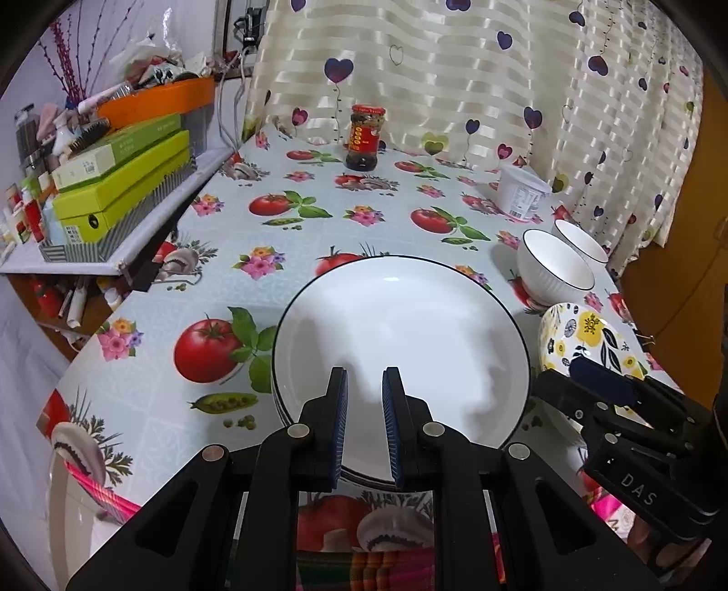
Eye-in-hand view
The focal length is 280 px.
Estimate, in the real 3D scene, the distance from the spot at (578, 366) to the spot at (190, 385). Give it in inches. They're about 11.8 in apart.
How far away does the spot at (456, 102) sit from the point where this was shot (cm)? Maybe 52.7 cm.
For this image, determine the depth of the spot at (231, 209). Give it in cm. Roughly 37.5 cm.
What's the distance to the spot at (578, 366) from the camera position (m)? The spot at (578, 366) sits about 0.151 m away.
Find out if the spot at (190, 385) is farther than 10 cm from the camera Yes.
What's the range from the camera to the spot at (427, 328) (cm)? Its depth is about 22.1 cm.
